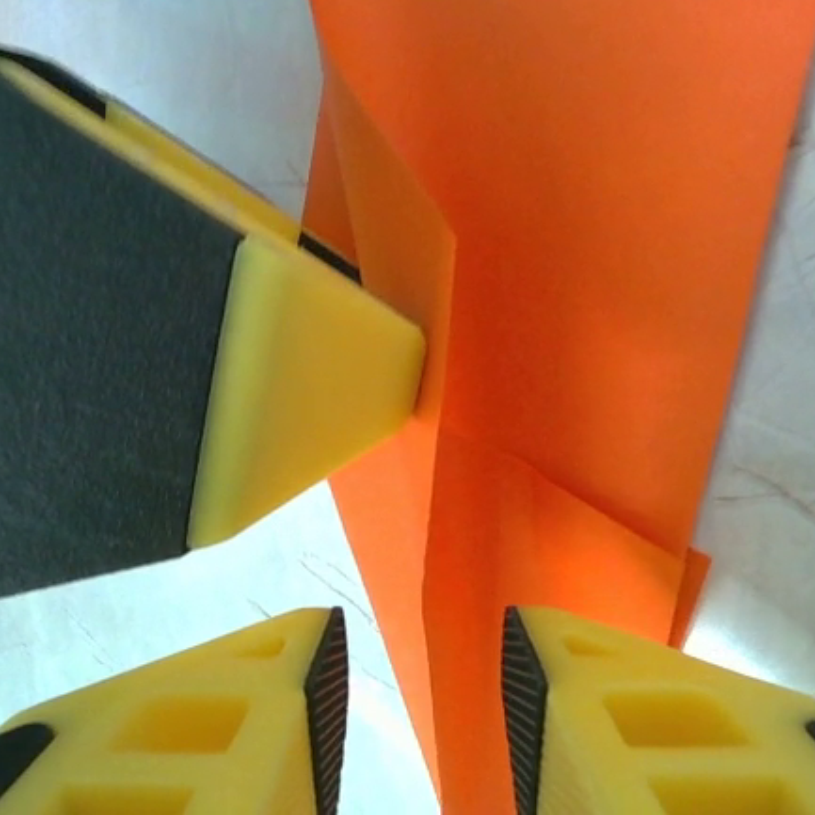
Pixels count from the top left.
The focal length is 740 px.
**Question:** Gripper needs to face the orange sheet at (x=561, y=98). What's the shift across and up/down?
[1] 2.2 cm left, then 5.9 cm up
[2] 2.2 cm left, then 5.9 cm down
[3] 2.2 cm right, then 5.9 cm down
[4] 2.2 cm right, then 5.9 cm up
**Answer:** 4

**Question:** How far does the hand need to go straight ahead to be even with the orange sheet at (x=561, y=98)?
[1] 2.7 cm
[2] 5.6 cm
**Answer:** 2

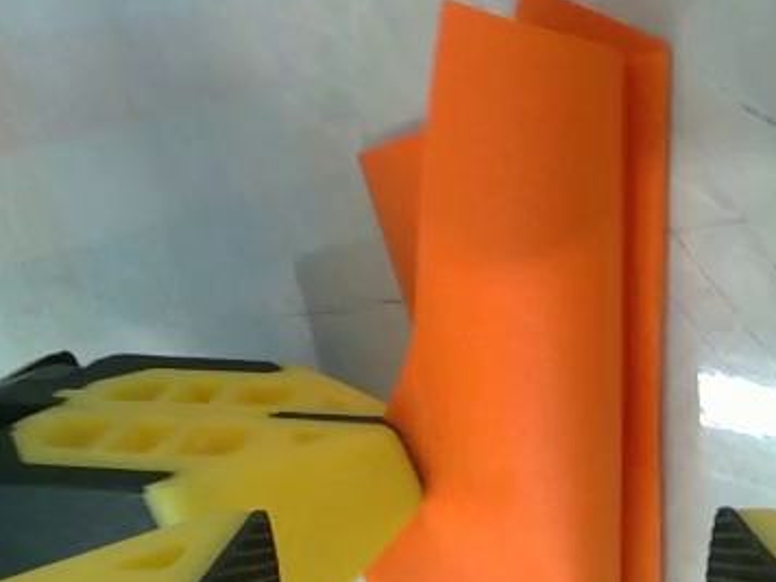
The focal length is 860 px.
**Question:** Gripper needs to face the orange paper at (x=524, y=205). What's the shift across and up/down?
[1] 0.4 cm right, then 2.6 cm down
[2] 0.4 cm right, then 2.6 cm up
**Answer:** 2

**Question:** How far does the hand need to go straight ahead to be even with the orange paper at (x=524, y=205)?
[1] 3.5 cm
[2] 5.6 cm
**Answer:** 1

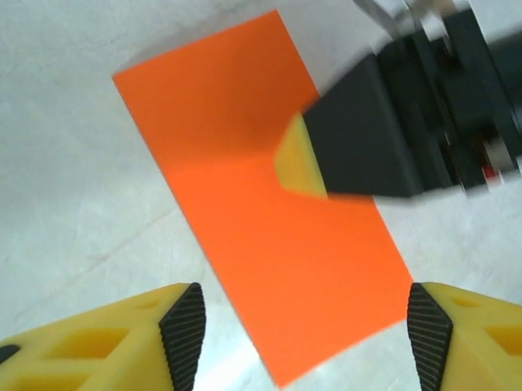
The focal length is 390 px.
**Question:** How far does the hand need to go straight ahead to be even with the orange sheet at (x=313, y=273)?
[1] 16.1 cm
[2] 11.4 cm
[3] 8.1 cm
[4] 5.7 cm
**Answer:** 2

